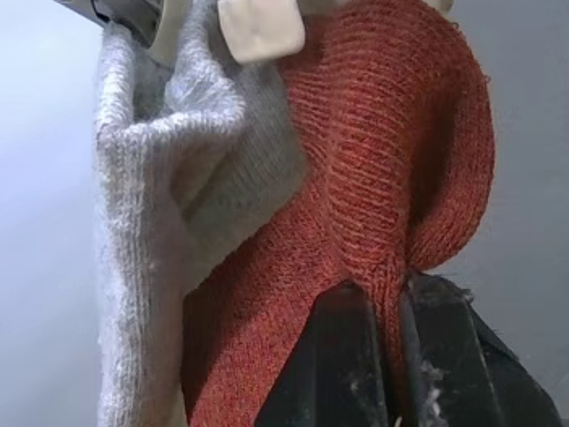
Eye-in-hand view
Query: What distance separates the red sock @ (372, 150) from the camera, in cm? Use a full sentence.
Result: The range from the camera to the red sock @ (372, 150) is 9.1 cm.
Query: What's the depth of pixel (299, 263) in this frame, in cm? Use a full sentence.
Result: The z-distance from the camera to pixel (299, 263) is 10.9 cm.
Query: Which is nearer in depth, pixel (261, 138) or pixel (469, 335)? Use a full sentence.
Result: Comparing how far pixel (261, 138) and pixel (469, 335) are from the camera, the nearer is pixel (469, 335).
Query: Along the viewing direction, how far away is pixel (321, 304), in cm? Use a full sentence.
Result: Seen from the camera, pixel (321, 304) lies at a depth of 8.5 cm.
